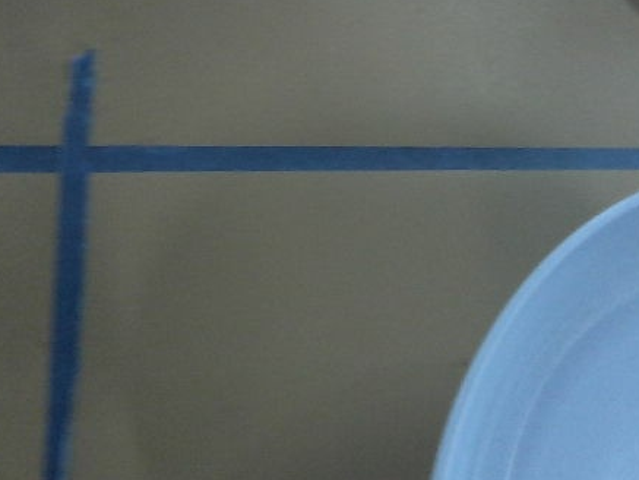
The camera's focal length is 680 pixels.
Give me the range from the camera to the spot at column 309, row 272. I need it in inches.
9.9 inches
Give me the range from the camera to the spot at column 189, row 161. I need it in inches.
9.8 inches
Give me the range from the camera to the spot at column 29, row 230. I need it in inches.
9.3 inches
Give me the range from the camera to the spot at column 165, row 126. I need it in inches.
9.8 inches
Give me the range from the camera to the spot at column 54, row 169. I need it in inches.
9.5 inches
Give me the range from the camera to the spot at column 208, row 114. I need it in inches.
9.9 inches
